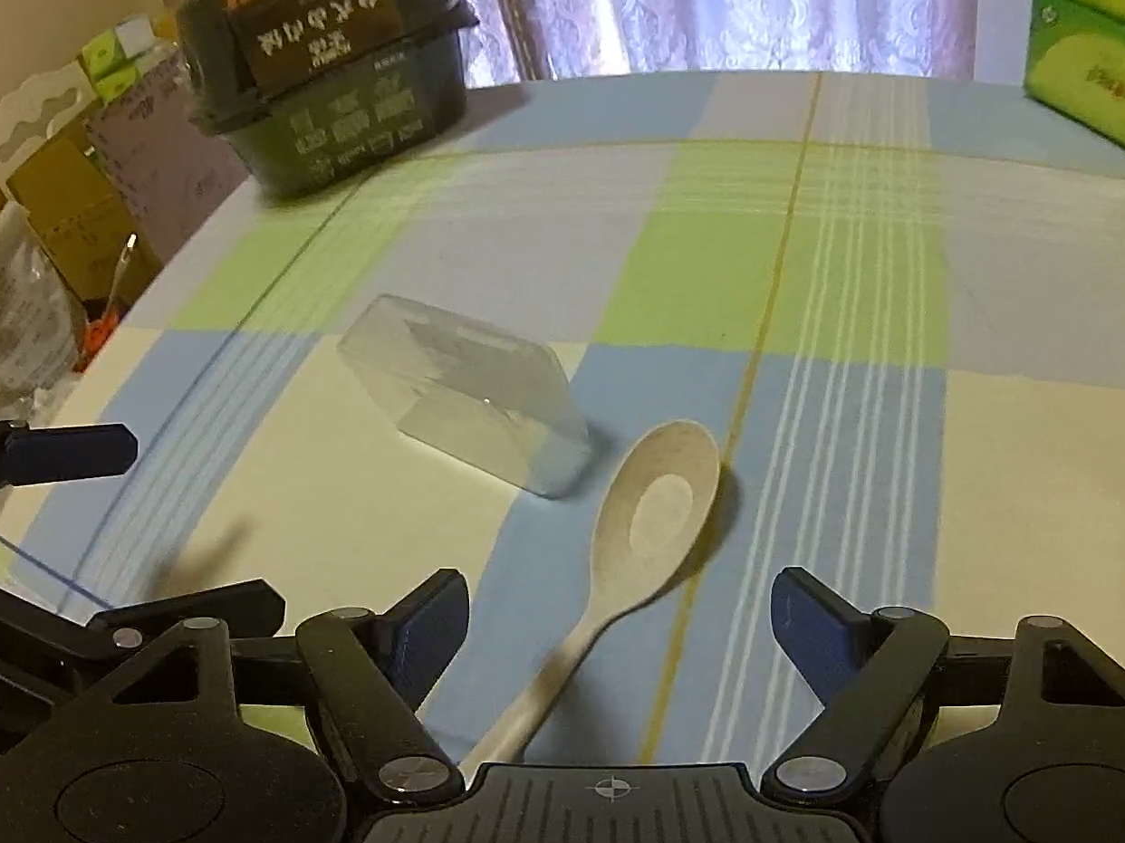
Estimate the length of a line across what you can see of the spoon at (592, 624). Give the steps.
Real size ≈ 10.5 cm
Endpoints: (535, 733), (699, 424)
Size in pixels = sqrt((699 - 535)^2 + (733 - 424)^2) = 350 px
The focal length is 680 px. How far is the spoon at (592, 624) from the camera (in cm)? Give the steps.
Depth = focal length * real size / size in pixels = 680 * 10.5 / 350 = 20.4 cm
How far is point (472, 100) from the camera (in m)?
0.47
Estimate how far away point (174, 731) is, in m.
0.05
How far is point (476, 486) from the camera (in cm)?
24.1
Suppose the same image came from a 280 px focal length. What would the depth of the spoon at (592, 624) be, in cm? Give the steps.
Depth = focal length * real size / size in pixels = 280 * 10.5 / 350 = 8.4 cm
